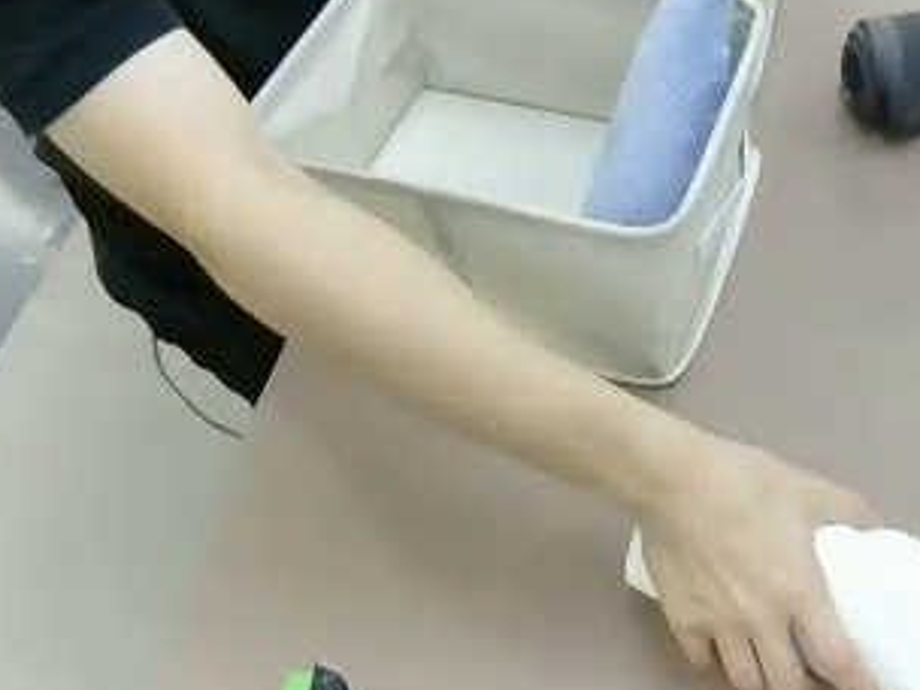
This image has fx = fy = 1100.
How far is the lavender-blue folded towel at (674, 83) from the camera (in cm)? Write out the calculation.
True size ≈ 5.9 cm
Edge pixels: (632, 66), (724, 103)
Size in the image = sqrt((724 - 632)^2 + (103 - 66)^2) = 99 px
Distance from the camera = focal length * true size / size in the image = 1100 * 5.9 / 99 = 65.6 cm
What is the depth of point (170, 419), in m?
1.757
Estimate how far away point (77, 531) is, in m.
1.650
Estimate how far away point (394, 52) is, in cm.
78.4
